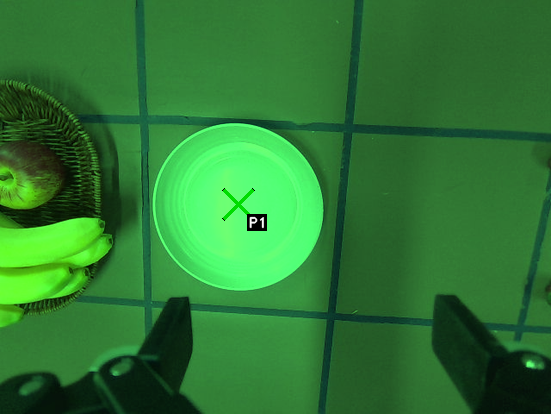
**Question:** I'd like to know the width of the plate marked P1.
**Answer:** roughly 20.1 cm

